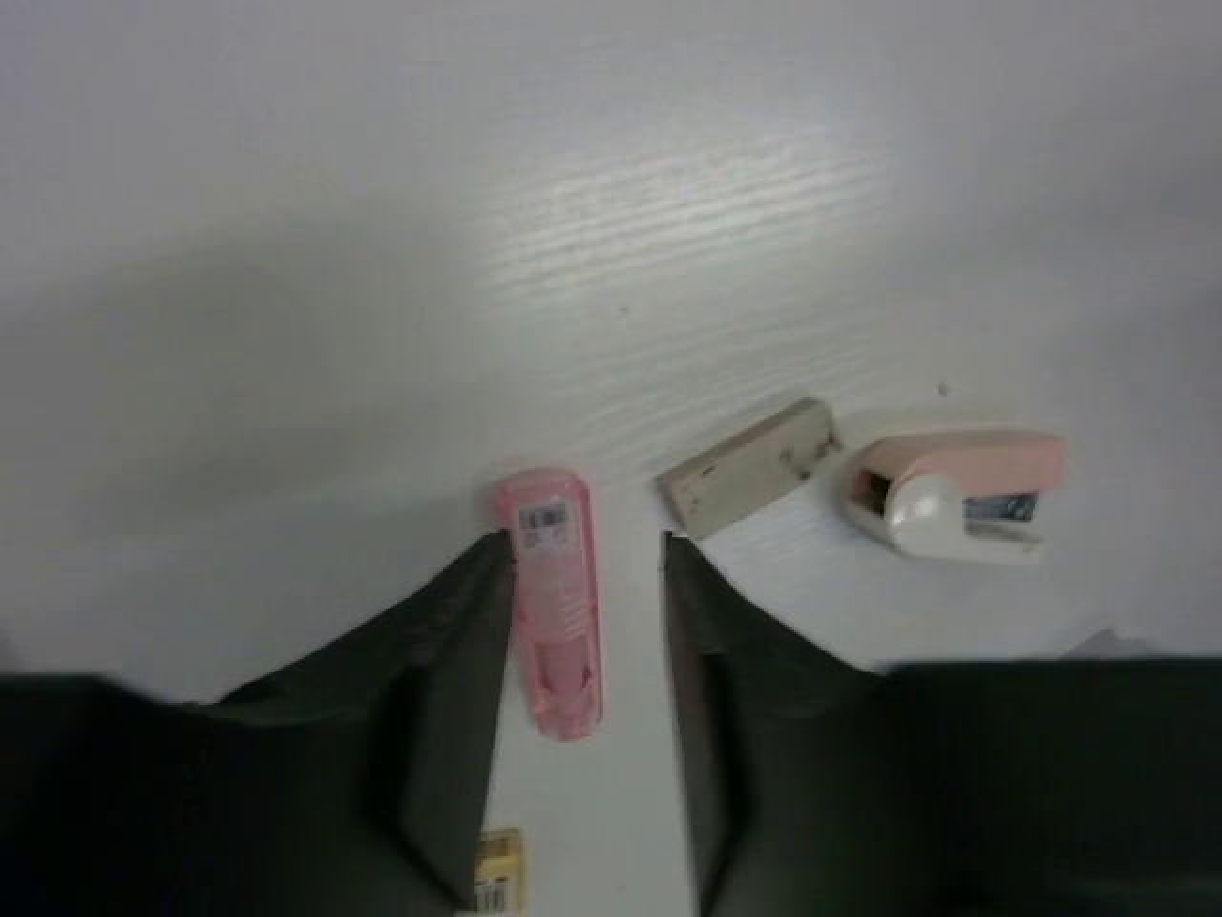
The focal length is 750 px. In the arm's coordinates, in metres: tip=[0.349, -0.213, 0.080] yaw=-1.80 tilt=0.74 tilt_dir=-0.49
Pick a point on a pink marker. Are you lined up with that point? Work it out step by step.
Pink marker: pixel (541, 501)
Where the gripper would land if it went straight down: (542, 491)
Gap right in the picture ≈ 0.000 m
Gap up in the picture ≈ -0.003 m
Picture right, in the arm's axes = (cos(yaw), sin(yaw)) = (cos(-1.80), sin(-1.80)) = (-0.227, -0.974)
Picture up, in the arm's axes = (-sin(yaw), cos(yaw)) = (0.974, -0.227)
Move = gap right × picture right + gap up × picture up = 0.000 × (-0.227, -0.974) + (-0.003) × (0.974, -0.227) = (-0.003, 0.001) m
New position = tip + move = (0.349, -0.213) + (-0.003, 0.001) = (0.346, -0.212) m
Distance to move = √((-0.003)² + 0.001²) = 0.003 m
Lined up (within 0.02 m)? 0.003 < 0.02, so yes
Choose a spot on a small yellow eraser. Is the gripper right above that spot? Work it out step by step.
Small yellow eraser: pixel (503, 858)
Where the gripper would land if it went straight down: (542, 491)
Gap right in the picture ≈ -0.015 m
Gap up in the picture ≈ -0.120 m
Picture right, in the arm's axes = (cos(yaw), sin(yaw)) = (cos(-1.80), sin(-1.80)) = (-0.227, -0.974)
Picture up, in the arm's axes = (-sin(yaw), cos(yaw)) = (0.974, -0.227)
Move = gap right × picture right + gap up × picture up = -0.015 × (-0.227, -0.974) + (-0.120) × (0.974, -0.227) = (-0.113, 0.042) m
New position = tip + move = (0.349, -0.213) + (-0.113, 0.042) = (0.236, -0.171) m
Distance to move = √((-0.113)² + 0.042²) = 0.121 m
Lined up (within 0.02 m)? 0.121 ≥ 0.02, so no
